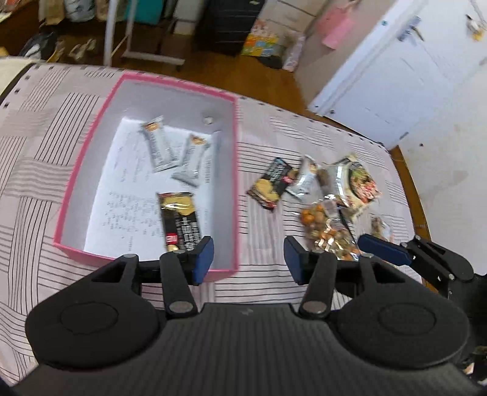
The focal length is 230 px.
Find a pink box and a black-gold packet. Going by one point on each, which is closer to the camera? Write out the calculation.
Pink box: pixel (234, 183), depth ≈ 29.6 cm
Black-gold packet: pixel (180, 219), depth ≈ 33.3 cm
Compare the depths: 29.6 < 33.3
Closer: pink box
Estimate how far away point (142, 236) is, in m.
0.308
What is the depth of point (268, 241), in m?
0.385
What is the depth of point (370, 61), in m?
1.101
